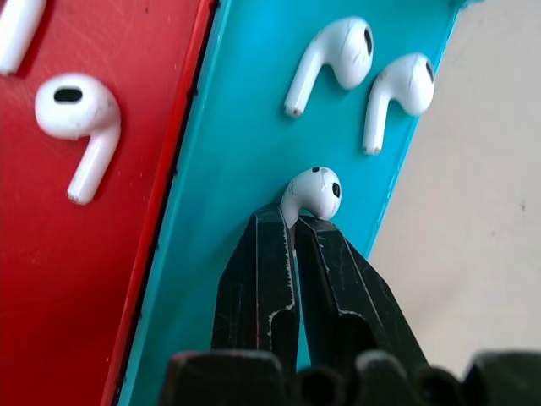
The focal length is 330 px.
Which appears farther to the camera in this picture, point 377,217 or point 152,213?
point 377,217

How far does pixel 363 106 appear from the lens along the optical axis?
4.27 inches

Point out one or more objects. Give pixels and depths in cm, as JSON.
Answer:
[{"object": "blue tray", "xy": [237, 152], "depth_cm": 9.3}]

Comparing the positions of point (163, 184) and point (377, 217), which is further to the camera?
point (377, 217)

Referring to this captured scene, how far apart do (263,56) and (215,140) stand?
0.026m

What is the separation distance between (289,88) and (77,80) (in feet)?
0.176

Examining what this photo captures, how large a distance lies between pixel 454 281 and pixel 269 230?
0.344ft

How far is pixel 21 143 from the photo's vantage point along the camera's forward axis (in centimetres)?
7.9

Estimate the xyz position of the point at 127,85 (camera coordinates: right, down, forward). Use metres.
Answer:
(-0.035, -0.029, 0.082)

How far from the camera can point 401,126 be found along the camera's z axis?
0.379ft

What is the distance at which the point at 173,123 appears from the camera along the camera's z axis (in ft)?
0.265

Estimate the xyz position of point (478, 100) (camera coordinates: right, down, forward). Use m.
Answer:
(0.080, -0.039, 0.125)

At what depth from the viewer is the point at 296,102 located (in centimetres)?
9.4

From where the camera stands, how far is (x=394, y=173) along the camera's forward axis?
11.9 cm

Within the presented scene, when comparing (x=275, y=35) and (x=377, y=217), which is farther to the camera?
(x=377, y=217)

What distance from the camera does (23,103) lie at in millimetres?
78

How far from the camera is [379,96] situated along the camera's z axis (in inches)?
4.13
